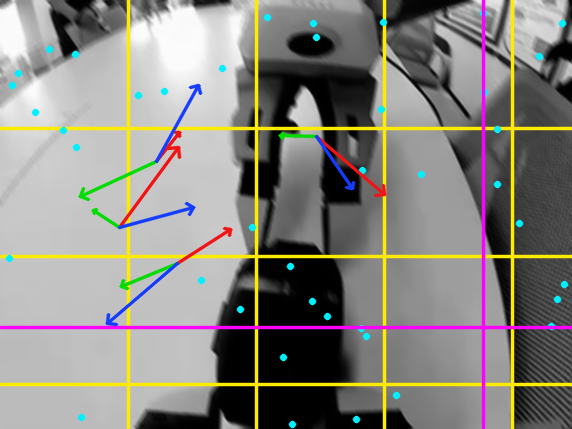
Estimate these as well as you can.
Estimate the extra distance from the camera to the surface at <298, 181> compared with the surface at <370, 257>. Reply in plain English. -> by 51 millimetres
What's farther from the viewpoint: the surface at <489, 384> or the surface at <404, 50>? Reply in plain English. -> That would be the surface at <404, 50>.
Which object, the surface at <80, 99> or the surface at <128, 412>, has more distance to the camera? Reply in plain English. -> The surface at <80, 99> is the farther one.
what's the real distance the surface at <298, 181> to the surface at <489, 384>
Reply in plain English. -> It's about 241 millimetres.
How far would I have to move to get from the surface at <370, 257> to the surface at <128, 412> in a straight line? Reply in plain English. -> Best guess: 207 millimetres.
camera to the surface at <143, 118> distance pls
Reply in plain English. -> About 350 millimetres from the camera.
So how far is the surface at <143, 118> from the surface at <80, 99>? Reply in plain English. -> About 246 millimetres apart.
